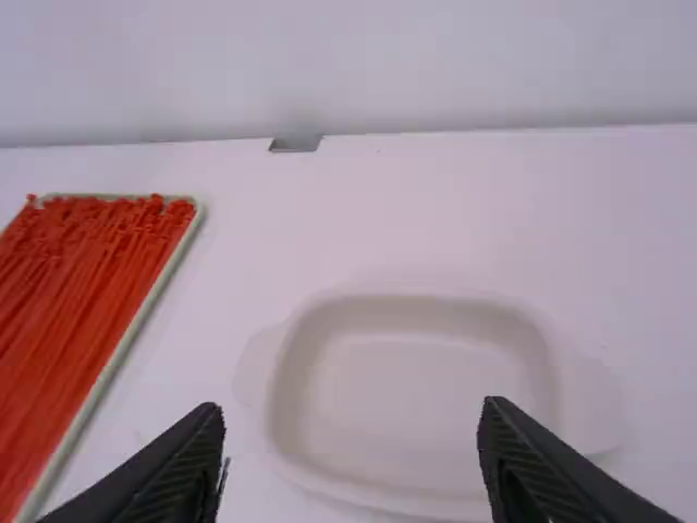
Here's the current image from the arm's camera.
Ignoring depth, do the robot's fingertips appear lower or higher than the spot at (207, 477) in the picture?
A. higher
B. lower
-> A.
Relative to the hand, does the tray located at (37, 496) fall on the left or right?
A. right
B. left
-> B.
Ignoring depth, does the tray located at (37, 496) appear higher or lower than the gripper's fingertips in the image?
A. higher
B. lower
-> B.
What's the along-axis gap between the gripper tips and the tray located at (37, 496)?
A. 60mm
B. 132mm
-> B.
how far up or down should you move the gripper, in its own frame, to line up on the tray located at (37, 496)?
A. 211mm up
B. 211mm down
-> B.
